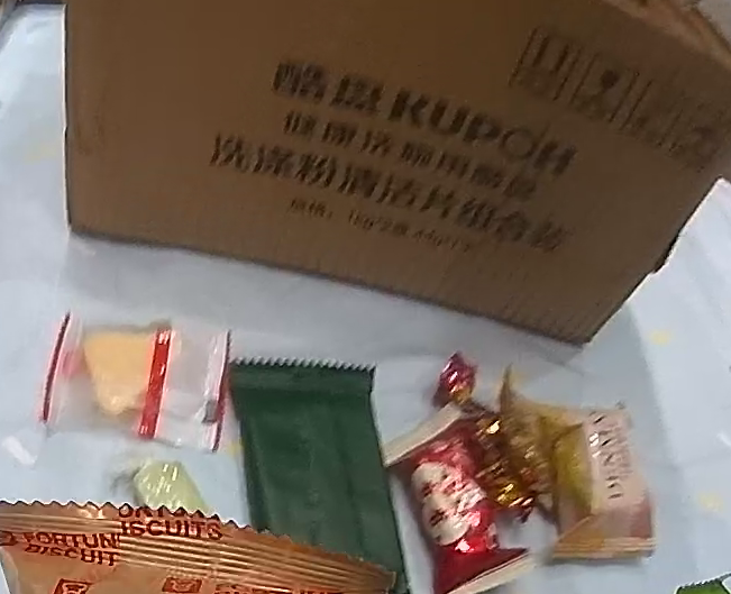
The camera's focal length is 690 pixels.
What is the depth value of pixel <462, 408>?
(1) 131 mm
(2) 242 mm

2

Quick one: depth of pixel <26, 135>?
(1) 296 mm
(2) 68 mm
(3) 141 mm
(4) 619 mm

1

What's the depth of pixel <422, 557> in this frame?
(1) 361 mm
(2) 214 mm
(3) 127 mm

2

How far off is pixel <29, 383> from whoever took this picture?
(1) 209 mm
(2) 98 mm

1

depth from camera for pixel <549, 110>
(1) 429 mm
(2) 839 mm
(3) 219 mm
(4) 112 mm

3

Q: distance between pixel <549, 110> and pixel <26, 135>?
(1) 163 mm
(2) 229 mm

2

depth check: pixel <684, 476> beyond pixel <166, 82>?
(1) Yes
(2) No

1

